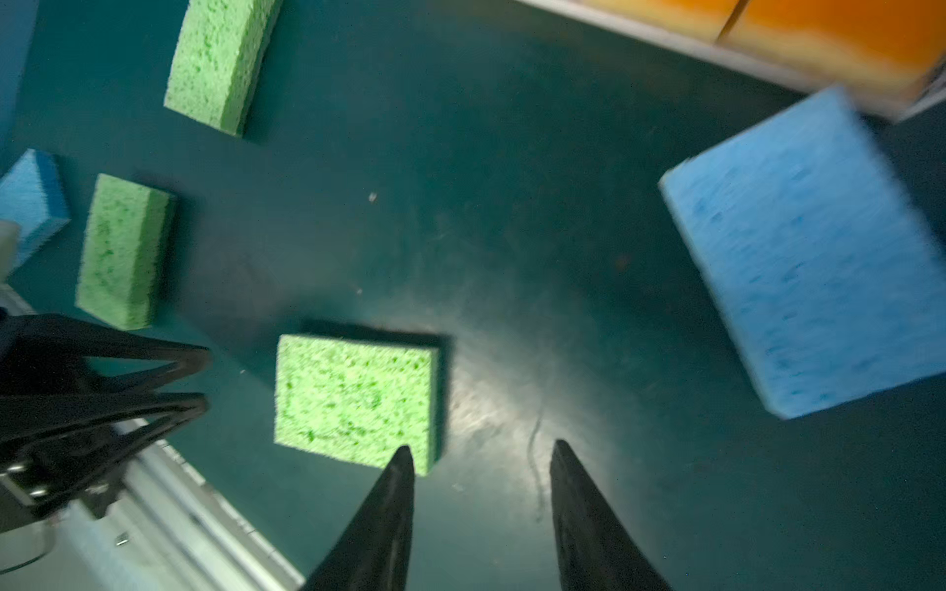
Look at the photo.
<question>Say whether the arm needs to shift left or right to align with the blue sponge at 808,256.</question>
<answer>right</answer>
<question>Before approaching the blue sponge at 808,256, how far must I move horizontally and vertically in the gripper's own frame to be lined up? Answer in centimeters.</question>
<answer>15.2cm to the right, 2.6cm up</answer>
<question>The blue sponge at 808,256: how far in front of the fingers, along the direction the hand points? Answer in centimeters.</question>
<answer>roughly 7.3cm</answer>
